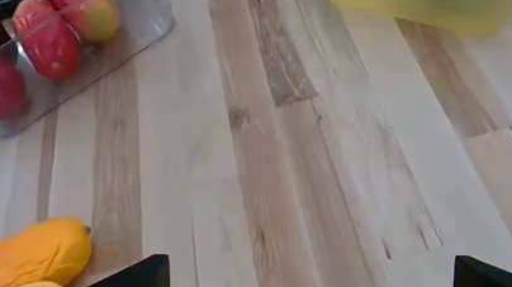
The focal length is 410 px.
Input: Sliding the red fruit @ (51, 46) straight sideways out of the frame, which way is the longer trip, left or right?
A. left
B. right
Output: B
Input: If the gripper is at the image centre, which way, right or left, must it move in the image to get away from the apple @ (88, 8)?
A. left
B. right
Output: B
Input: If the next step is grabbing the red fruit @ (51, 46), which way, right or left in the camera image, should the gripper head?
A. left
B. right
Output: A
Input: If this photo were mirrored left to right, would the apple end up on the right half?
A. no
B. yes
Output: B
